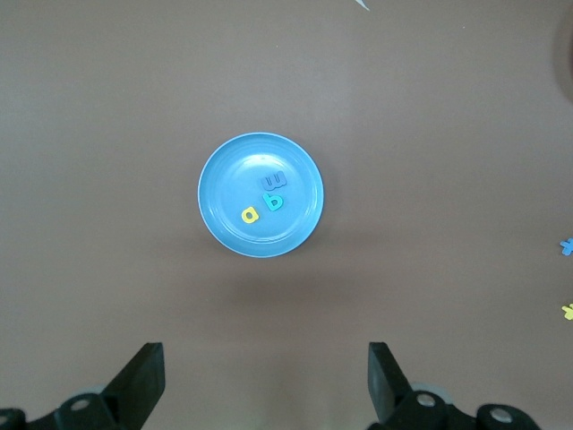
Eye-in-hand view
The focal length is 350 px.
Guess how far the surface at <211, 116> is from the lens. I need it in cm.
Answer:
roughly 54.6 cm
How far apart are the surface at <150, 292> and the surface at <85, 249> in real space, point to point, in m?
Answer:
roughly 0.131 m
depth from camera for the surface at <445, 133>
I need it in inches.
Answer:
roughly 21.7 in
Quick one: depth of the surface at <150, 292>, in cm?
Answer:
roughly 59.8 cm
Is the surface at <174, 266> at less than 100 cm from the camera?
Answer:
yes
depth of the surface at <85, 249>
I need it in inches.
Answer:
roughly 23.0 in
